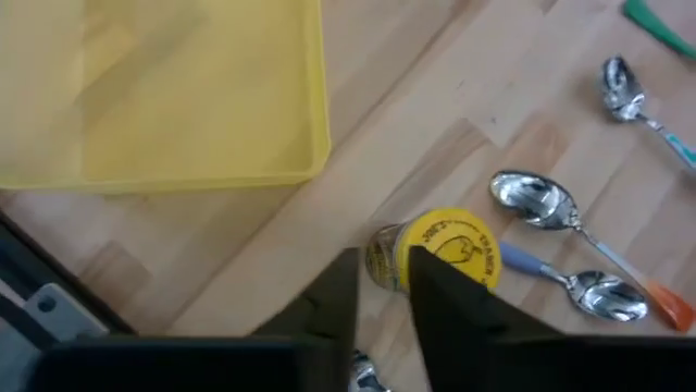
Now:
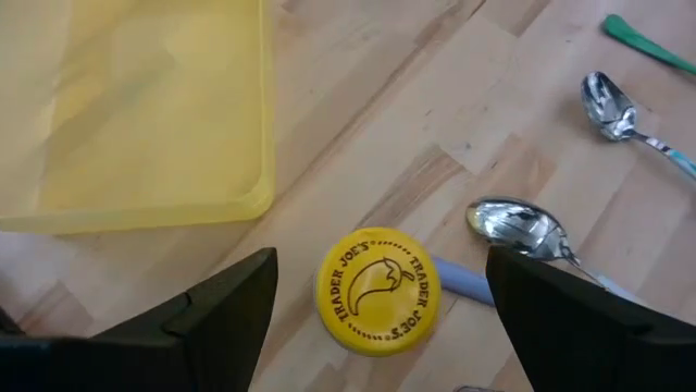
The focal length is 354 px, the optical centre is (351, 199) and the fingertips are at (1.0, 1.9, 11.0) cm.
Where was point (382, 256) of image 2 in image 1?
[457, 233]
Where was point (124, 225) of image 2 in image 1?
[175, 189]
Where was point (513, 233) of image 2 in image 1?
[526, 201]
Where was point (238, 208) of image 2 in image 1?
[289, 179]
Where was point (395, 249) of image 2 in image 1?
[467, 228]
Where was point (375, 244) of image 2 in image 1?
[451, 223]
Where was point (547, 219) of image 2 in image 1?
[558, 190]
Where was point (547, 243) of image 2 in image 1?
[558, 212]
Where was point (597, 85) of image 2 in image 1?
[616, 74]
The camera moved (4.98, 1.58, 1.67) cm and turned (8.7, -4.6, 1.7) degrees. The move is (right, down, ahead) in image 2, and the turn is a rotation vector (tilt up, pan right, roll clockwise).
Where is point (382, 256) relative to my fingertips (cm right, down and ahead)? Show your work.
Same point in image 1: (457, 233)
Lens distortion: small
Corrected for the turn = (457, 233) rotated by (-8.7, 4.6, -1.7) degrees = (494, 286)
Disparity in x = 494 - 382 = 112 px
Pixels from centre = 494 - 351 = 143 px
Depth = (focal length * move right - pixels from centre * move ahead) / disparity = (354 * 4.98 - 143 * 1.67) / 112 = (1762.92 - 238.81) / 112 = 1524.11 / 112 = 13.6 cm
Right of the camera = (x - centre x) * depth / focal length = (382 - 351) * 13.6 / 354 = 1.2 cm
Down from the camera = (y - centre y) * depth / focal length = (256 - 199) * 13.6 / 354 = 2.2 cm
Offset = (right, down, depth) - fingertips = (1.2, 2.2, 13.6) - (1.0, 1.9, 11.0) = (0.2, 0.3, 2.6) cm
Between the fingers? no
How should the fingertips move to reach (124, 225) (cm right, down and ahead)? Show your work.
Same point in image 1: (175, 189)
Lens distortion: small
Corrected for the turn = (175, 189) rotated by (-8.7, 4.6, -1.7) degrees = (208, 247)
Disparity in x = 208 - 124 = 84 px
Pixels from centre = 208 - 351 = -143 px
Depth = (focal length * move right - pixels from centre * move ahead) / disparity = (354 * 4.98 - (-143) * 1.67) / 84 = (1762.92 - (-238.81)) / 84 = 2001.73 / 84 = 23.8 cm
Right of the camera = (x - centre x) * depth / focal length = (124 - 351) * 23.8 / 354 = -15.3 cm
Down from the camera = (y - centre y) * depth / focal length = (225 - 199) * 23.8 / 354 = 1.7 cm
Offset = (right, down, depth) - fingertips = (-15.3, 1.7, 23.8) - (1.0, 1.9, 11.0) = (-16.3, -0.2, 12.8) cm
Between the fingers? no
